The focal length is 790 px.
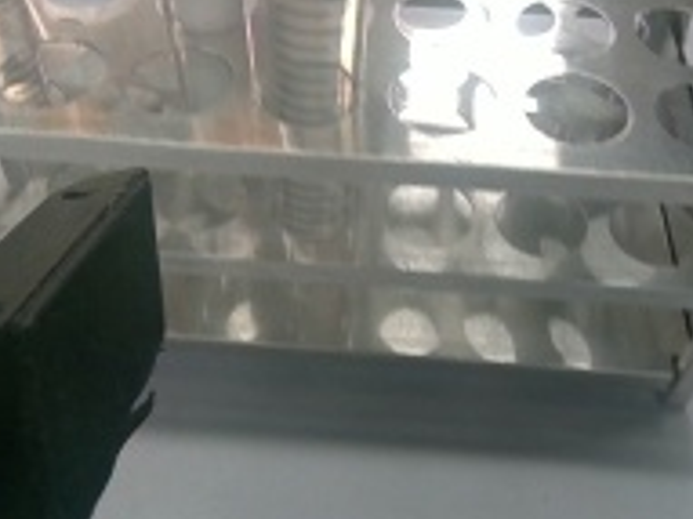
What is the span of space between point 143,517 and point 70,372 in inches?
3.91

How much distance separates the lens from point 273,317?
17.2 cm

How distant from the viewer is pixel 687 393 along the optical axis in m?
0.175

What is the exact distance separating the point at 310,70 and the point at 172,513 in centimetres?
9.6

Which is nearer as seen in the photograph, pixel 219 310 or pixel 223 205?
pixel 223 205

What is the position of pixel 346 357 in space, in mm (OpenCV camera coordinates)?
(0, 21, 175)

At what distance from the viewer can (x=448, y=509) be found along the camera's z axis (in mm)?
167

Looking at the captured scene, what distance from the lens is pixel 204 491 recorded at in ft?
0.558

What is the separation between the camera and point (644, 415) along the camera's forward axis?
0.589 ft

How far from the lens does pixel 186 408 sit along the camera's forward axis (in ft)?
0.597

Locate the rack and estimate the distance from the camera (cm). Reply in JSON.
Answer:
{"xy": [517, 63], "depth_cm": 14.5}

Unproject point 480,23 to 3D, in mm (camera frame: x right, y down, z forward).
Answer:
(26, -46, 151)

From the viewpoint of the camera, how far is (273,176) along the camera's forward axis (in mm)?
133

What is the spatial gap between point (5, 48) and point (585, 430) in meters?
0.143

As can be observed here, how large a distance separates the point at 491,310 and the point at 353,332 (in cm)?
3.2

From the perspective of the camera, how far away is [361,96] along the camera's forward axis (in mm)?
138

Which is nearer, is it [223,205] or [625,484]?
[223,205]

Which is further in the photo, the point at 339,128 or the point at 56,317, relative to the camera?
the point at 339,128
